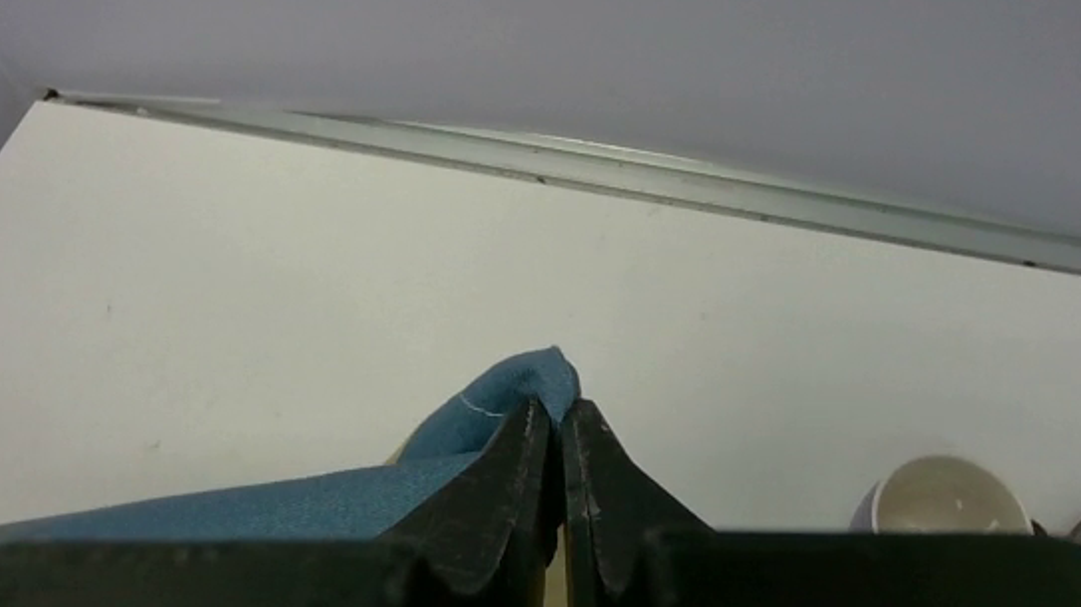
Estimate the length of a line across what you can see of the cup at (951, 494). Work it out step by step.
Real size ≈ 7.7 cm
Edges: (869, 493), (1016, 495)
Size in pixels = √((1016 - 869)² + (495 - 493)²) = 147 px
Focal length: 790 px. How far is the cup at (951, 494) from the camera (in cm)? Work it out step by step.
Distance = focal length × real size / size in pixels = 790 × 7.7 / 147 = 41.4 cm
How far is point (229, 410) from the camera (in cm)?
57.8
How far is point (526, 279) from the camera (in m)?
0.613
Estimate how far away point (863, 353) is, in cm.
56.2
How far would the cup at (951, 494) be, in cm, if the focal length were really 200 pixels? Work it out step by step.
Distance = focal length × real size / size in pixels = 200 × 7.7 / 147 = 10.5 cm
